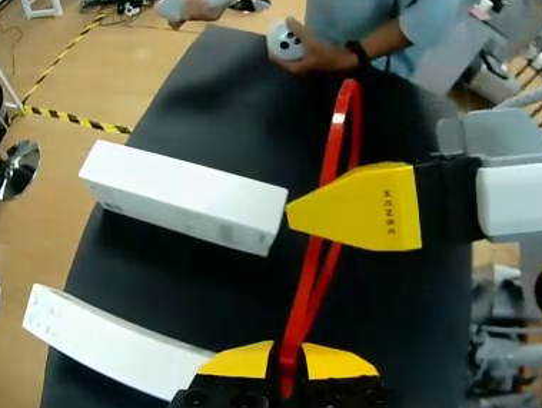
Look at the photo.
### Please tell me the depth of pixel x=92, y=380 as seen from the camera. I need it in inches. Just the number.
13.1

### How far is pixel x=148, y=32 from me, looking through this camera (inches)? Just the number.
70.8

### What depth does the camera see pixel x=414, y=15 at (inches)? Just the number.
17.4

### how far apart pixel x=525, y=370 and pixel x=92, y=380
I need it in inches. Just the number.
61.5

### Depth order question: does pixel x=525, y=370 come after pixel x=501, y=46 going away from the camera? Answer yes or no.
no

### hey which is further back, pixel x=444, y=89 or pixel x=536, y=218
pixel x=444, y=89

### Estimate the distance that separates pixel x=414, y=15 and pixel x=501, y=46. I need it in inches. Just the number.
87.4

